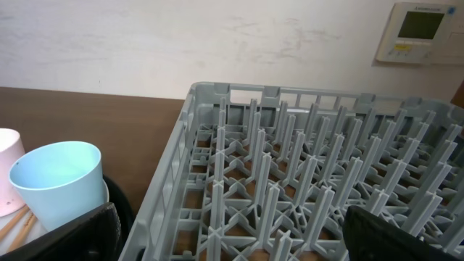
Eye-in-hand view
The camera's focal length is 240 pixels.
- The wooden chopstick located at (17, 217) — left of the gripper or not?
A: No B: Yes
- B
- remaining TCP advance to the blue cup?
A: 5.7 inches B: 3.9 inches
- A
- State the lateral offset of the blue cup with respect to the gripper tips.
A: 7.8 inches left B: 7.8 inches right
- A
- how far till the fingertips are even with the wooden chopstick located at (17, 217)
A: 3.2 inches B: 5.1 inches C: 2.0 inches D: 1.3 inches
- B
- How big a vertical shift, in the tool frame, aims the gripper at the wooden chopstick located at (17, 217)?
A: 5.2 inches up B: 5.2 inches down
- B
